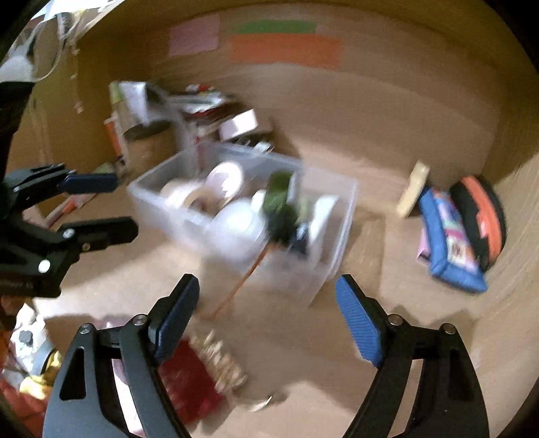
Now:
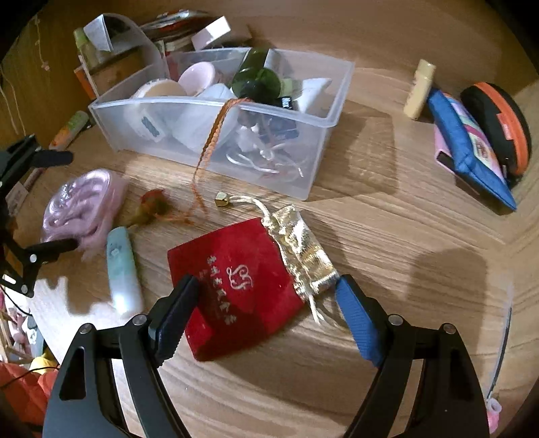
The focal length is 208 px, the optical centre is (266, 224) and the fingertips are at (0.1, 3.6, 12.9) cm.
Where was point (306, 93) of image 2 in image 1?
[318, 219]
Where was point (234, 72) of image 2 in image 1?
[258, 185]
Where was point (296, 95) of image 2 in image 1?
[310, 219]
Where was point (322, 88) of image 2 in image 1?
[332, 209]
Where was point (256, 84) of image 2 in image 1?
[280, 215]
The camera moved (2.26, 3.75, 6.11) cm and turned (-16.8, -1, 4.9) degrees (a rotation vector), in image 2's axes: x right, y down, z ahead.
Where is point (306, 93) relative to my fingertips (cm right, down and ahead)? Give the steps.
In image 1: (318, 219)
Lens distortion: too large to triangulate
Depth by eye ≈ 14.9 cm
Right of the camera ≈ 3.4 cm
Down from the camera ≈ -11.1 cm
From the fingertips = (right, down, depth) - fingertips = (3.4, -11.1, 14.9) - (0.1, 3.6, 12.9) = (3.3, -14.7, 2.0) cm
Between the fingers? no
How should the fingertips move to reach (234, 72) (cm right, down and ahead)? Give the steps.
In image 1: (258, 185)
Lens distortion: too large to triangulate
Depth by eye ≈ 22.7 cm
Right of the camera ≈ -4.3 cm
Down from the camera ≈ -20.7 cm
From the fingertips = (right, down, depth) - fingertips = (-4.3, -20.7, 22.7) - (0.1, 3.6, 12.9) = (-4.4, -24.3, 9.8) cm
Between the fingers? no
